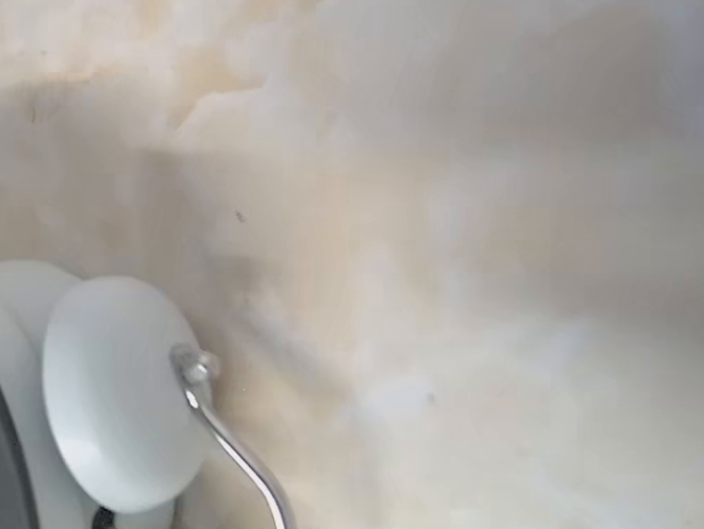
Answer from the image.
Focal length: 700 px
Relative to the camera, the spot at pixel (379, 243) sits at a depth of 5.9 in.
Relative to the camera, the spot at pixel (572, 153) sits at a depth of 5.3 in.
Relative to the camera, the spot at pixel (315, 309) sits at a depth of 6.3 in.
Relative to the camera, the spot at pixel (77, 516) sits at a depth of 5.6 in.
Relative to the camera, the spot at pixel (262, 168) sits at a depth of 6.3 in.
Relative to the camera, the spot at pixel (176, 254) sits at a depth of 6.9 in.
